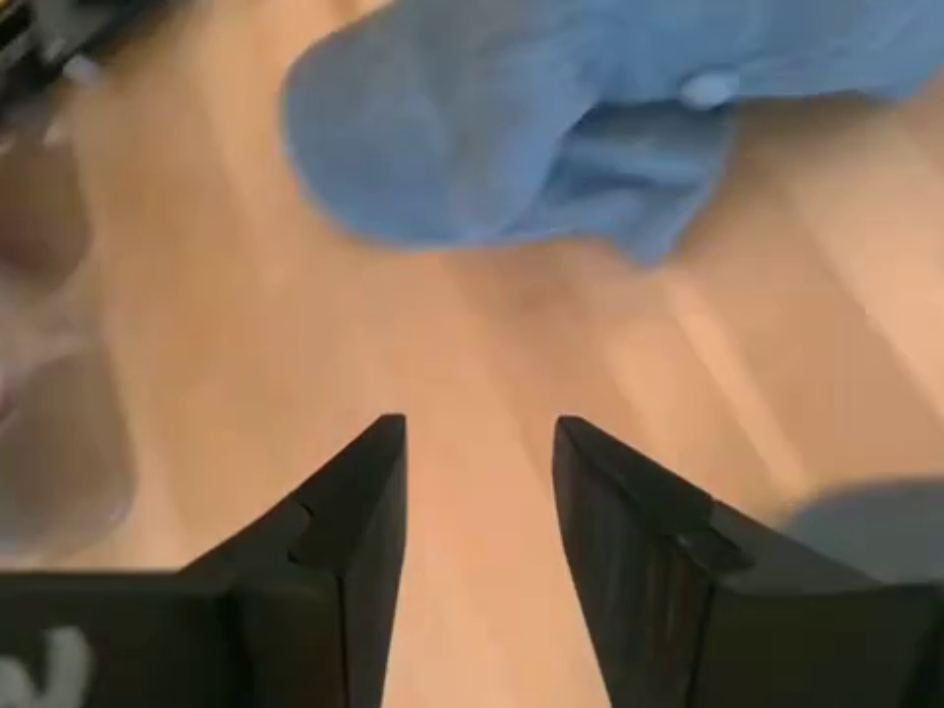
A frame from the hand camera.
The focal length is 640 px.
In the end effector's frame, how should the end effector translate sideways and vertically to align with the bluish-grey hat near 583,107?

right: 4.1 cm, up: 5.7 cm

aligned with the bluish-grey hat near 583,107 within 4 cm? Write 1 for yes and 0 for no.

0

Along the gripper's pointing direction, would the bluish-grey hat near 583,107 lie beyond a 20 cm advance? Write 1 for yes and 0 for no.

0

